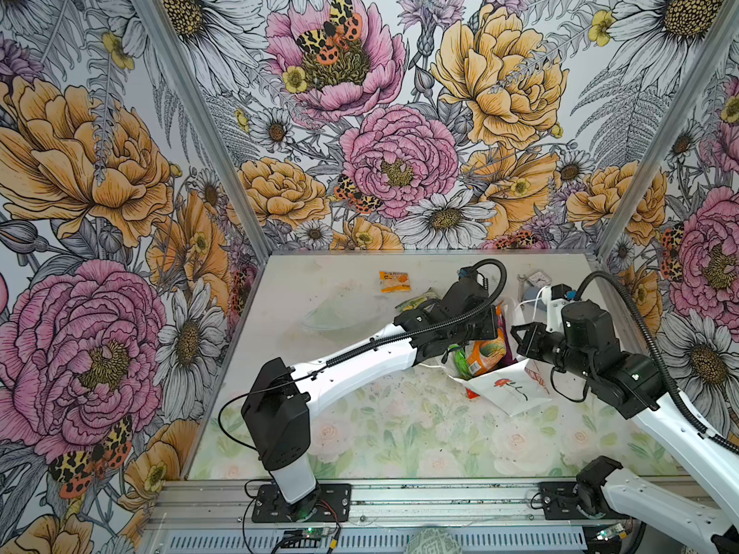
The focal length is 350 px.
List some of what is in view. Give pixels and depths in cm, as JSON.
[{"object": "aluminium rail frame", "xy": [498, 516], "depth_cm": 74.8}, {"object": "small orange cracker packet", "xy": [390, 281], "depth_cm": 112.2}]
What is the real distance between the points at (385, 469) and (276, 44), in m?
0.984
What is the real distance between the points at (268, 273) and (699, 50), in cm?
128.9
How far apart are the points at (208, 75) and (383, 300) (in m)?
0.711
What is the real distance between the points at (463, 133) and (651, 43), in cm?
45.6
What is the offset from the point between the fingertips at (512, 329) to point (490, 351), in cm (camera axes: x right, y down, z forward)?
-4.9, 4.1, -1.8
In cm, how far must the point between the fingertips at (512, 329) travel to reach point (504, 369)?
10.0
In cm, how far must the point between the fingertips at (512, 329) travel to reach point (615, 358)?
22.5
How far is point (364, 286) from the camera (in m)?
1.133
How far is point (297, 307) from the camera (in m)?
1.072
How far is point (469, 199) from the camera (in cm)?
110.5
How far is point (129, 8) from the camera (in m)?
0.679
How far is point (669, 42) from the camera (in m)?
0.799
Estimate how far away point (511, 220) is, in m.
1.176
